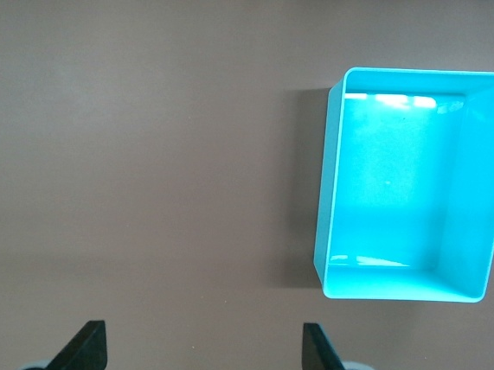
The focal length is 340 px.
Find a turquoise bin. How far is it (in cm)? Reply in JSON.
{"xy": [411, 207], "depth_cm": 56.4}
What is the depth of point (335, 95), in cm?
48.6
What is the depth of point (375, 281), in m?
0.534
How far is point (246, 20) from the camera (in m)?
0.509
